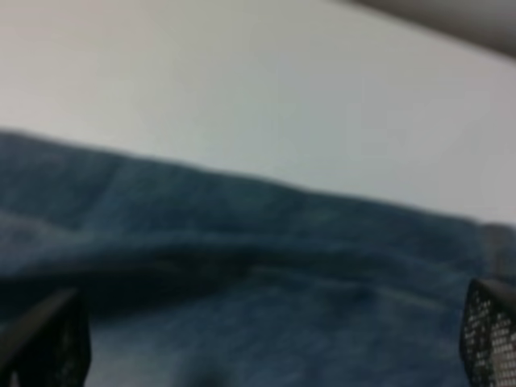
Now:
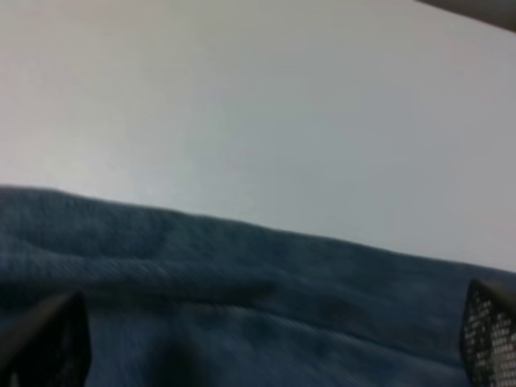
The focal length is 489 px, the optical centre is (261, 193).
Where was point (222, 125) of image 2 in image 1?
[157, 89]
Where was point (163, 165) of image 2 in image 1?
[106, 119]
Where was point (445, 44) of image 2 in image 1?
[342, 33]
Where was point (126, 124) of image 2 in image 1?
[77, 86]
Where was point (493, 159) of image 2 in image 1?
[370, 123]
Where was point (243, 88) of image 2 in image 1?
[176, 61]
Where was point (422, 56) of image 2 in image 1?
[323, 41]
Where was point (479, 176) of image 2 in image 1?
[358, 136]
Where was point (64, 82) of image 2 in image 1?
[27, 50]
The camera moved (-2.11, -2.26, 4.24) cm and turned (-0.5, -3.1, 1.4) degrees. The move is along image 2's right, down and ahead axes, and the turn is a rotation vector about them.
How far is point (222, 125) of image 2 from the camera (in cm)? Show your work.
Same point in image 1: (157, 89)
Lens distortion: small
Corrected for the turn = (157, 89) rotated by (0.5, 3.1, -1.4) degrees = (182, 88)
Disparity in x = 182 - 222 = -40 px
Pixels from centre = 182 - 261 = -79 px
Depth = (focal length * move right - pixels from centre * move ahead) / disparity = (489 * (-2.11) - (-79) * 4.24) / (-40) = (-1031.79 - (-334.96)) / (-40) = -696.83 / (-40) = 17.4 cm
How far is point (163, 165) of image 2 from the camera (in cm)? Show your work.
Same point in image 1: (106, 119)
Lens distortion: small
Corrected for the turn = (106, 119) rotated by (0.5, 3.1, -1.4) degrees = (133, 119)
Disparity in y = 119 - 165 = -46 px
Pixels from centre = 119 - 193 = -74 px
Depth = (focal length * move down - pixels from centre * move ahead) / disparity = (489 * (-2.26) - (-74) * 4.24) / (-46) = (-1105.14 - (-313.76)) / (-46) = -791.38 / (-46) = 17.2 cm
